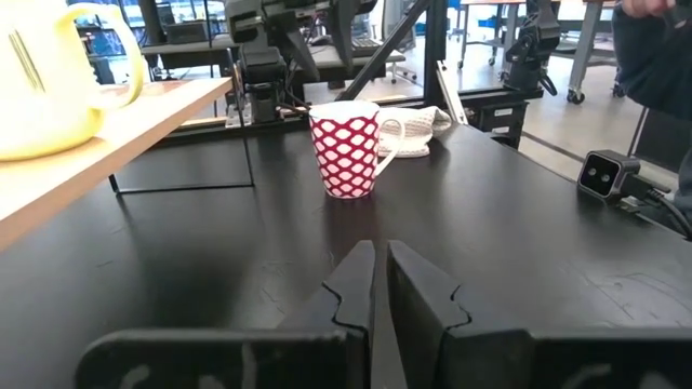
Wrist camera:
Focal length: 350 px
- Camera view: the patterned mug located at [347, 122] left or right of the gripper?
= left
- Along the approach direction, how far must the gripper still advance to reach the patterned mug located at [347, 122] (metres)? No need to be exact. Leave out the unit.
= 0.30
